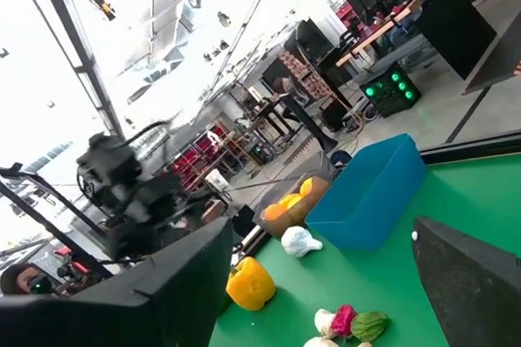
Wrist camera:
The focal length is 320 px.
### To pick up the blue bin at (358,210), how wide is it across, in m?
approximately 0.194 meters

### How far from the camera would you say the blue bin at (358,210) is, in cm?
approximately 42.4 centimeters

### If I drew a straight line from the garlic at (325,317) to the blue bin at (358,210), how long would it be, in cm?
approximately 13.9 centimeters

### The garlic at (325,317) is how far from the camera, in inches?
approximately 14.4 inches

